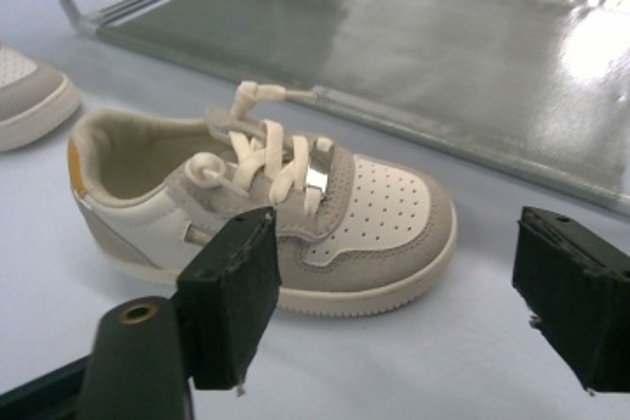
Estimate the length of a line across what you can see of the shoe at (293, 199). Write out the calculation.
Actual size ≈ 15.5 cm
Edges: (68, 154), (456, 233)
Size in pixels = √((456 − 68)² + (233 − 154)²) = 396 px
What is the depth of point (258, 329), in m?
0.081
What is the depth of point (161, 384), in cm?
5.0
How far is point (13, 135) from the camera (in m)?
0.234
